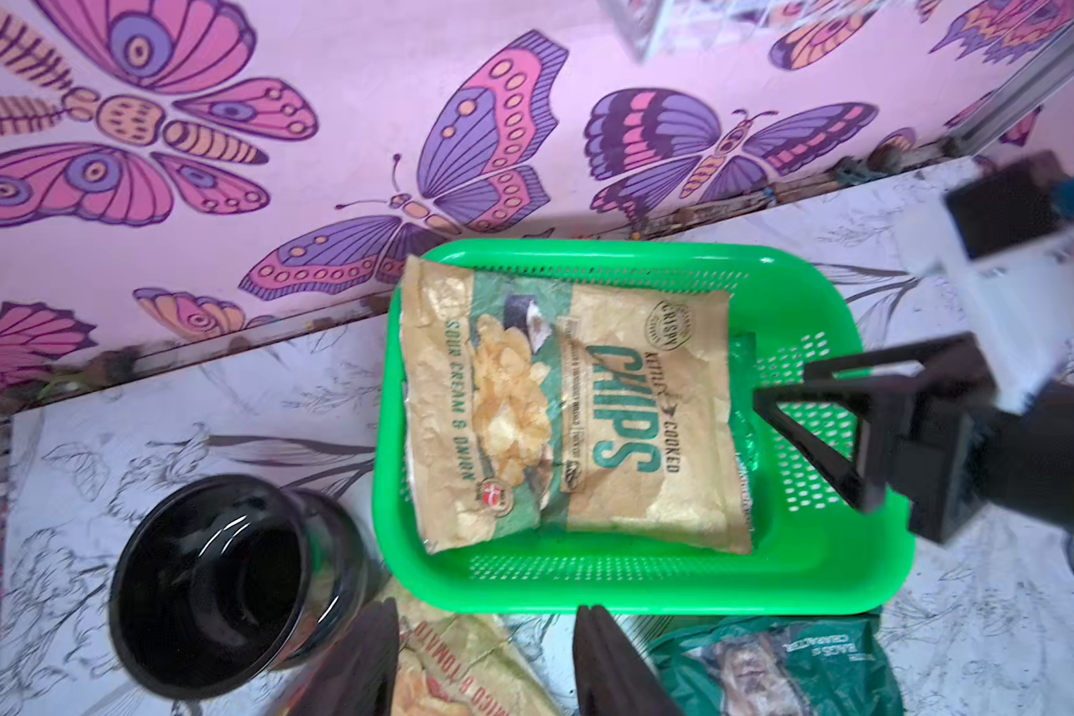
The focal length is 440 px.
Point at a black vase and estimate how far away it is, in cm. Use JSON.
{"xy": [237, 591], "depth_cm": 26.5}
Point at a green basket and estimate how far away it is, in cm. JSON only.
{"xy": [828, 561], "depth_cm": 32.2}
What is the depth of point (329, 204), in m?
0.36
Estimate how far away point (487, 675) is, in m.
0.33
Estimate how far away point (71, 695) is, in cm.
33.5
